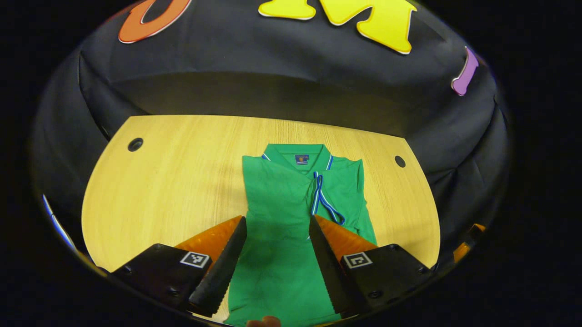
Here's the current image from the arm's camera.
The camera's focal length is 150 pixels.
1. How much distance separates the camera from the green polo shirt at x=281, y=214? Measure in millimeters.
Looks like 239 mm.
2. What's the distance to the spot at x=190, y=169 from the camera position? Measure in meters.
Somewhere near 0.261 m.
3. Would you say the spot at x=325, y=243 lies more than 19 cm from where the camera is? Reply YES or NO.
NO.
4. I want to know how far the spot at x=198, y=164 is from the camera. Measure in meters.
0.270 m or so.
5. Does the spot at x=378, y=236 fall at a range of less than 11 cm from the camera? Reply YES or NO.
NO.
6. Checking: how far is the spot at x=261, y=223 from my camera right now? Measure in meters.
Around 0.227 m.
